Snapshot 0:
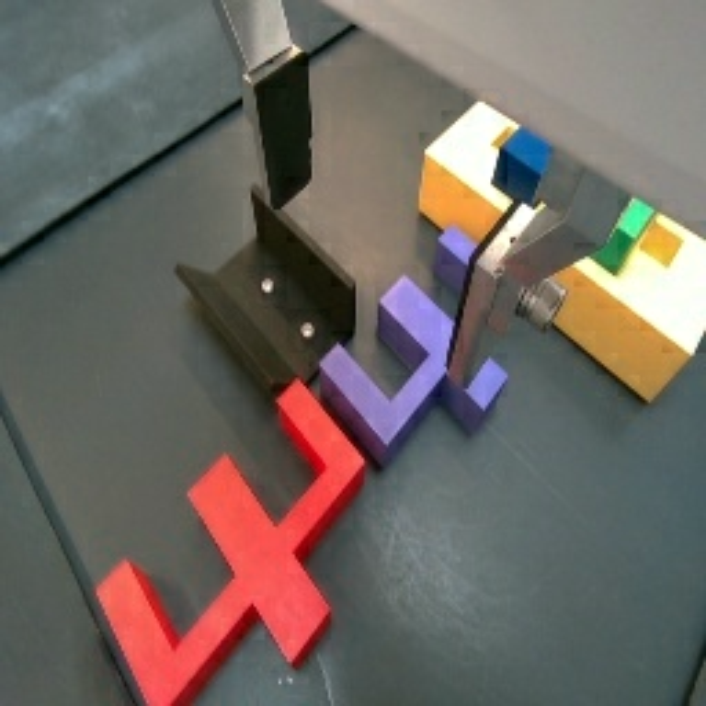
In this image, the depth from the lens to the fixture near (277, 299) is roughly 0.37 m.
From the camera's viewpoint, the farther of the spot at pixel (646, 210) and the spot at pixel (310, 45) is the spot at pixel (310, 45).
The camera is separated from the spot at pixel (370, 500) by 0.30 m.
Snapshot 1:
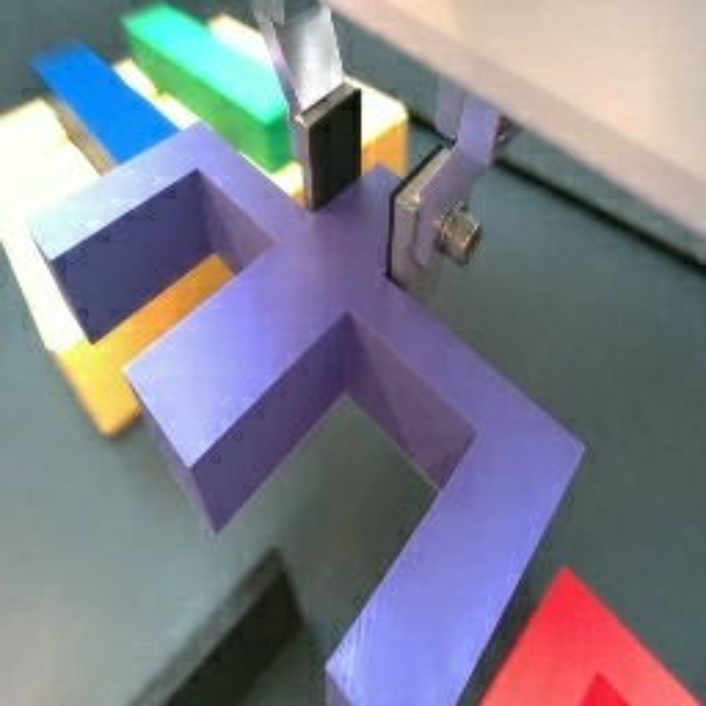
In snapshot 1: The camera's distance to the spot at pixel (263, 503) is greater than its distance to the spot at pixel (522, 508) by 0.10 m.
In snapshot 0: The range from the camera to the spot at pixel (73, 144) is 0.41 m.
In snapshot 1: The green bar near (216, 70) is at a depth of 0.27 m.
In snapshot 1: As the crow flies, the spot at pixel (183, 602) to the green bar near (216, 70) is 0.23 m.
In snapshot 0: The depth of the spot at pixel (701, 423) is 0.32 m.
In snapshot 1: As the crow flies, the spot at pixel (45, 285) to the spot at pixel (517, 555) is 0.23 m.
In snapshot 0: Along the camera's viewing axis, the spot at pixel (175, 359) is 0.35 m out.
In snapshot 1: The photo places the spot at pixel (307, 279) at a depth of 0.13 m.
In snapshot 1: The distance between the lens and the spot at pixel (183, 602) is 0.18 m.
